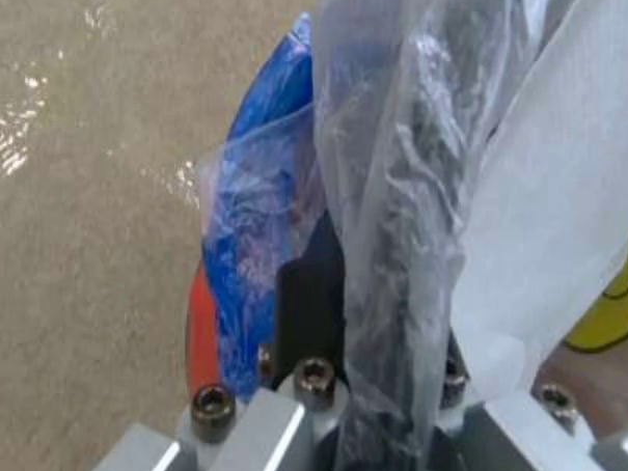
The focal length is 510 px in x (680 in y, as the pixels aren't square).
For this image, determine the depth of pixel (344, 409). Report lengths in centimetres. A rough figure will do.
9 centimeters
Compute the depth of pixel (11, 43) in camera coordinates. Report lengths in centimetres. A rough figure will do.
47 centimeters
Could you tell me how far apart pixel (54, 24) and pixel (11, 43) really are? Report lengths in centimetres. A rough figure will do.
4 centimeters
what is distance of pixel (594, 249) to the camera
Report lengths in centimetres. A rough figure will do.
16 centimeters
